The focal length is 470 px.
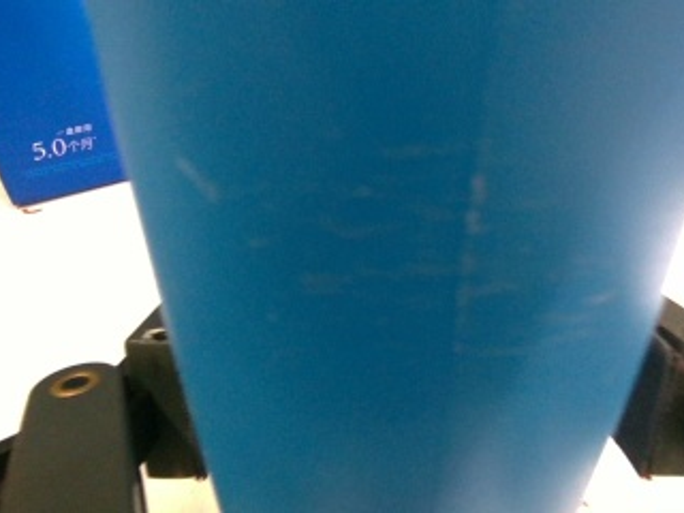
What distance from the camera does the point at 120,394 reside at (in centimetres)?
6.7

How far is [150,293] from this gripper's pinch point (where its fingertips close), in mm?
143

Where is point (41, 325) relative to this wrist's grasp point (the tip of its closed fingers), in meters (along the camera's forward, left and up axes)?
(0.085, 0.138, -0.022)

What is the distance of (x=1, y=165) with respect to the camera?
26.4 cm

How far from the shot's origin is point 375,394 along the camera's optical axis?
0.191ft

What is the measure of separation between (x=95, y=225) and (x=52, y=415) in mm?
226

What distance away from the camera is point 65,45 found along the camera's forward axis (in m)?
0.255

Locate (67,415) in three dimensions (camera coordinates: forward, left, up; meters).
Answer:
(0.062, 0.036, -0.021)

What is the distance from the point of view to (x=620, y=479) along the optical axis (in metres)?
0.137

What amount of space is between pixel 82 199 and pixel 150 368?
0.253 meters

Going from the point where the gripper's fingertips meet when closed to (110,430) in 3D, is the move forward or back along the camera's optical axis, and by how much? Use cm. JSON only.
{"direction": "back", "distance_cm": 5.2}

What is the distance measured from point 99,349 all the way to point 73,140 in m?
0.153

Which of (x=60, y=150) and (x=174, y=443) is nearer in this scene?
(x=174, y=443)

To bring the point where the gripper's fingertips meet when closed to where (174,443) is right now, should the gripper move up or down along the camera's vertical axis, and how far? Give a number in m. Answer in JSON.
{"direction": "down", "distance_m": 0.025}

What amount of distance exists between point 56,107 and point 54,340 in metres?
0.147

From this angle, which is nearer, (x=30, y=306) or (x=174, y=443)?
(x=174, y=443)

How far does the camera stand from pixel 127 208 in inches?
11.00

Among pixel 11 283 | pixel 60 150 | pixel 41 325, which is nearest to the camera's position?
pixel 41 325

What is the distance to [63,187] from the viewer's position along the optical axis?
0.287 metres

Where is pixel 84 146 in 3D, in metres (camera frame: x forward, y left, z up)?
(0.283, 0.154, 0.066)

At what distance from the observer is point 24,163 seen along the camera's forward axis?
26.9cm

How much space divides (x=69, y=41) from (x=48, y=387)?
25.3cm

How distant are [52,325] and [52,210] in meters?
0.110

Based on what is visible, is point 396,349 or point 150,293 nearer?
point 396,349

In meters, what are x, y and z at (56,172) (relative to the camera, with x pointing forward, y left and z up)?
(0.281, 0.169, 0.050)

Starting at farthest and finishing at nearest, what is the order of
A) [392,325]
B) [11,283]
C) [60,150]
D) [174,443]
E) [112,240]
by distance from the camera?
[60,150] > [112,240] > [11,283] > [174,443] > [392,325]

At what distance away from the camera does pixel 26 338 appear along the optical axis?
191mm
